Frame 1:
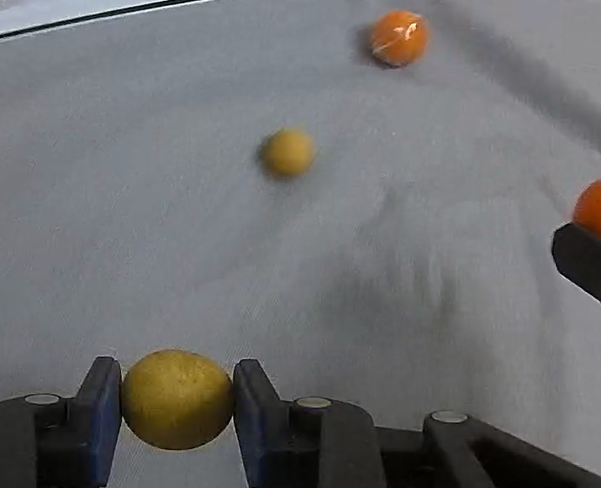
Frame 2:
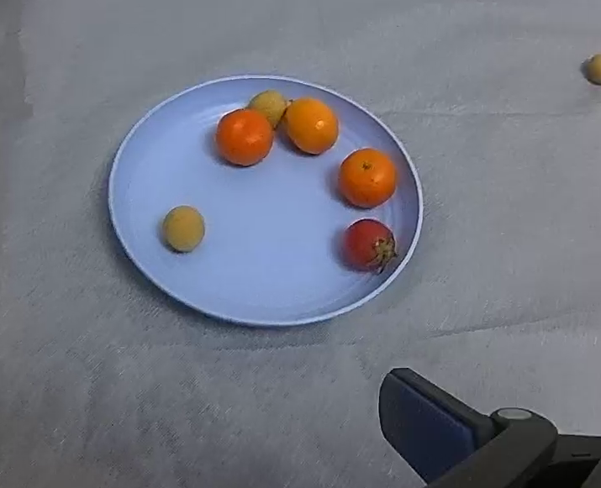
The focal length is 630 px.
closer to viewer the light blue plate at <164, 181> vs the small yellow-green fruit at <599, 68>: the light blue plate
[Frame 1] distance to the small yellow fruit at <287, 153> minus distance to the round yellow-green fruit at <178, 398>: 0.210 meters
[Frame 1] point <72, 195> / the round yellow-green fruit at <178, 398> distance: 0.214 meters
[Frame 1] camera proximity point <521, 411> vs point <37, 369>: point <37, 369>
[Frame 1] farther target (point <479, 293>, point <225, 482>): point <479, 293>
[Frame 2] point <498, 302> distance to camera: 0.378 meters
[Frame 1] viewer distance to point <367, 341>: 0.306 meters
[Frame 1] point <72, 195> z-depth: 0.309 meters
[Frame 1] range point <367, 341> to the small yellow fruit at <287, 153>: 0.109 meters
